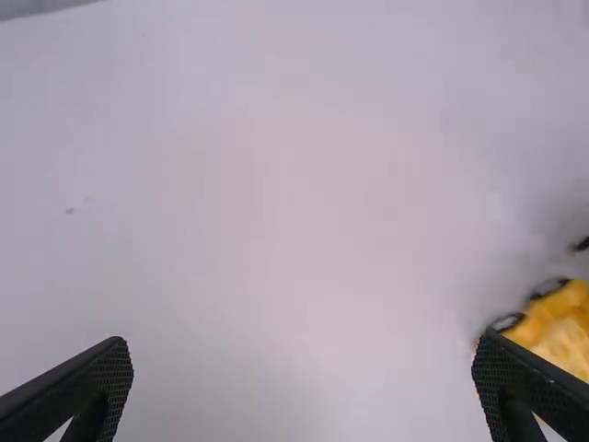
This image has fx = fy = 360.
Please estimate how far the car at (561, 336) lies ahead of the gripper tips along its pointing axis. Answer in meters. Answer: The car at (561, 336): 0.090 metres.
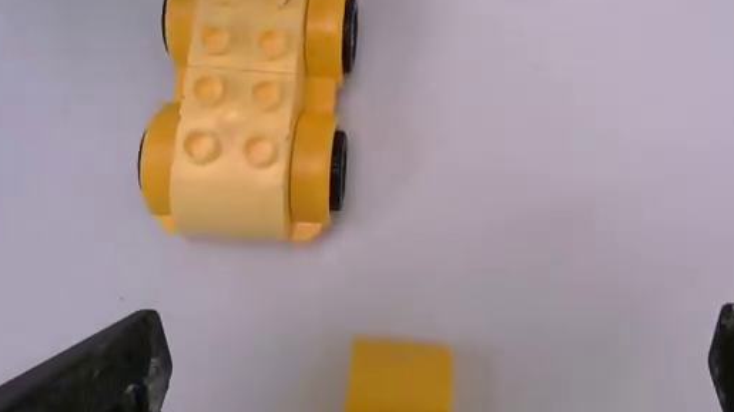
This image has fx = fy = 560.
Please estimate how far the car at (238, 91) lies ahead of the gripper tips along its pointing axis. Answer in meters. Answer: The car at (238, 91): 0.080 metres.
